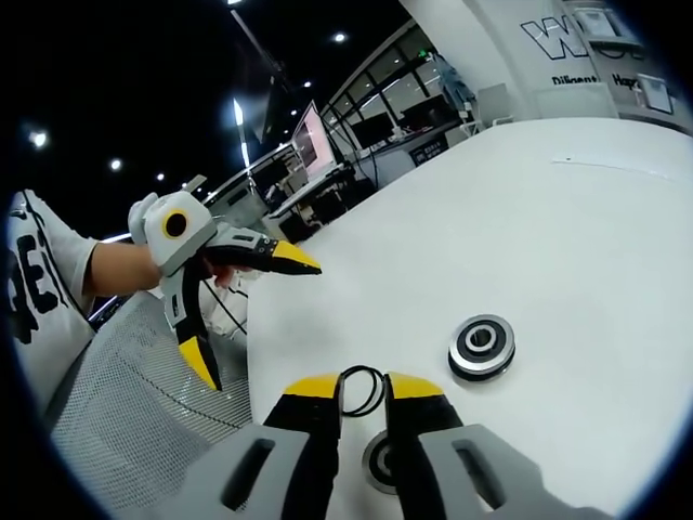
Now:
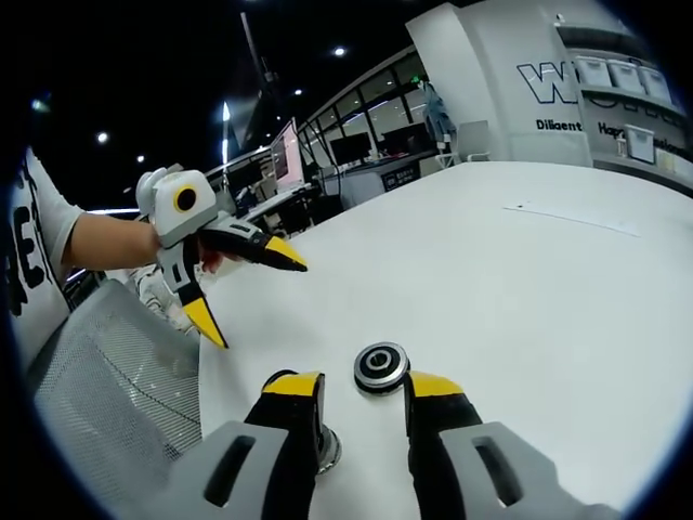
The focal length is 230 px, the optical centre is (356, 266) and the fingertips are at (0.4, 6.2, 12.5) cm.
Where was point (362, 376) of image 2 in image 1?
[461, 360]
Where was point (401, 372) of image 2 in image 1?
[507, 353]
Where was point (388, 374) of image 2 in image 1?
[493, 356]
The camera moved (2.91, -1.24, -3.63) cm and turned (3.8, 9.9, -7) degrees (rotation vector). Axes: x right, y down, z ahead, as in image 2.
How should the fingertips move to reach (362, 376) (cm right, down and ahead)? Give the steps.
Same point in image 1: (461, 360)
Lens distortion: too large to triangulate
Depth ≈ 15.8 cm
Right of the camera ≈ 0.4 cm
Down from the camera ≈ 8.2 cm
Offset = (right, down, depth) - fingertips = (0.4, 8.2, 15.8) - (0.4, 6.2, 12.5) = (0.0, 2.0, 3.3) cm
Between the fingers? no
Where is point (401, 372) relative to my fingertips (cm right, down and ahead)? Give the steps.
Same point in image 1: (507, 353)
Lens distortion: too large to triangulate
Depth ≈ 15.1 cm
Right of the camera ≈ 3.2 cm
Down from the camera ≈ 7.6 cm
Offset = (right, down, depth) - fingertips = (3.2, 7.6, 15.1) - (0.4, 6.2, 12.5) = (2.8, 1.4, 2.6) cm
Between the fingers? no
